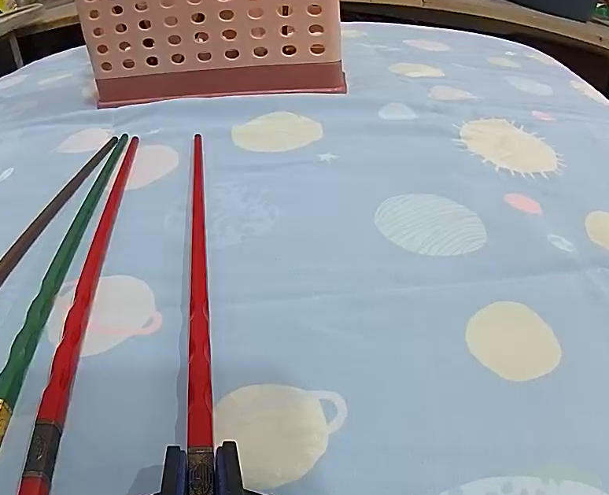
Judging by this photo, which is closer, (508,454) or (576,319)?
(508,454)

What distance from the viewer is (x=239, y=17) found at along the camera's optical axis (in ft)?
0.98

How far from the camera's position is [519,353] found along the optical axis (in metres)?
0.15

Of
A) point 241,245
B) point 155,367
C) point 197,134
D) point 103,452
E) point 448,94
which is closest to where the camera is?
point 103,452

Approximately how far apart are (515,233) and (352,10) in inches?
21.15

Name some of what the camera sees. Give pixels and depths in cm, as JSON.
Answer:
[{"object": "outer red chopstick", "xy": [196, 300], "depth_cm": 16.7}]

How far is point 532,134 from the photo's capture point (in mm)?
293

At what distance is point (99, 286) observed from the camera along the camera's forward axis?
0.581 feet

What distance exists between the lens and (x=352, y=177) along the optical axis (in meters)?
0.24

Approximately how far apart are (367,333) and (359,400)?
1.07 inches

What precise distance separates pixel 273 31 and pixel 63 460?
0.932 ft

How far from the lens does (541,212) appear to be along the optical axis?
0.22 m

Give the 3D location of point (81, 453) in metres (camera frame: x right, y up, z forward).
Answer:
(-0.063, -0.058, 0.119)

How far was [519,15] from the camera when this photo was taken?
23.74 inches

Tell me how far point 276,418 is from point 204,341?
0.119 feet

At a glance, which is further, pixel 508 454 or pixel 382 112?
pixel 382 112

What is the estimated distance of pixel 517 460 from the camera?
0.393ft

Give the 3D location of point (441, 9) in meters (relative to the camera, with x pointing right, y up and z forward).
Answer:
(0.205, 0.337, 0.612)
